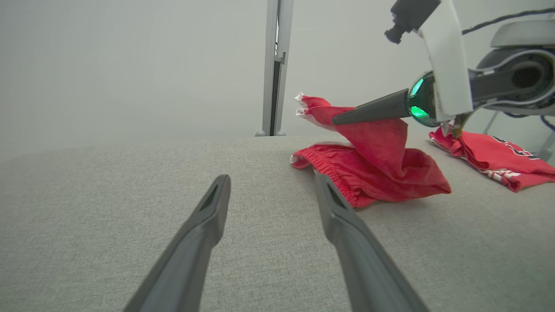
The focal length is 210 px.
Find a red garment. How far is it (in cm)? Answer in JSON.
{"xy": [373, 173], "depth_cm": 26.2}
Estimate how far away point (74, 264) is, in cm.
18.1
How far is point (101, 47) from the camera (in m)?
0.543
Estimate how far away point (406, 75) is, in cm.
77.7
